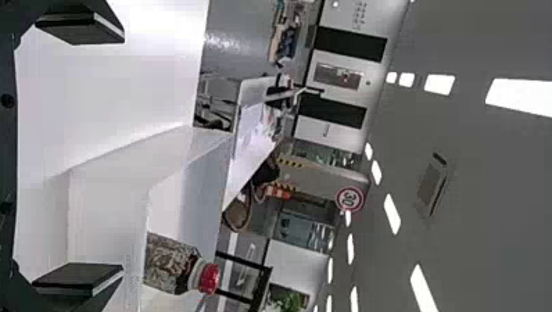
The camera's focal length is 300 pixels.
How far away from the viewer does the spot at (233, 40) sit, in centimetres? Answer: The camera is separated from the spot at (233, 40) by 323.4 centimetres.
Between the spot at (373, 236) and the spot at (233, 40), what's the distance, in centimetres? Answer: The distance separating the spot at (373, 236) and the spot at (233, 40) is roughly 539.1 centimetres.
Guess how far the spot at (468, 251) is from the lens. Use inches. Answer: Looking through the camera, the spot at (468, 251) is about 118.1 inches away.
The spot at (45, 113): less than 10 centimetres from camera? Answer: No.
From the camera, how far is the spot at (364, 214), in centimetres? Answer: From the lens, the spot at (364, 214) is about 841.1 centimetres away.
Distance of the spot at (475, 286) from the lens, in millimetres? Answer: The spot at (475, 286) is at a depth of 2754 millimetres.
